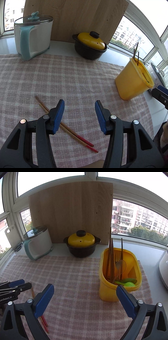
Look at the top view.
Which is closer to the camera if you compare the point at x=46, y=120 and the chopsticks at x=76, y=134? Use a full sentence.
For the point at x=46, y=120 versus the chopsticks at x=76, y=134, closer to the camera is the point at x=46, y=120.
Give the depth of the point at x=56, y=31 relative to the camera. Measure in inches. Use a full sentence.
From the viewpoint of this photo, the point at x=56, y=31 is 13.4 in away.
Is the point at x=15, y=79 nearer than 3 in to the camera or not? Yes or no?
No
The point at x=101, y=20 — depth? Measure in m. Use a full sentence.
The point at x=101, y=20 is at a depth of 0.333 m.
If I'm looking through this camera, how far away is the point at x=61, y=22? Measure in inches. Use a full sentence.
Relative to the camera, the point at x=61, y=22 sits at a depth of 12.0 in.
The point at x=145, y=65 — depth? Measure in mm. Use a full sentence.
Seen from the camera, the point at x=145, y=65 lies at a depth of 848 mm.
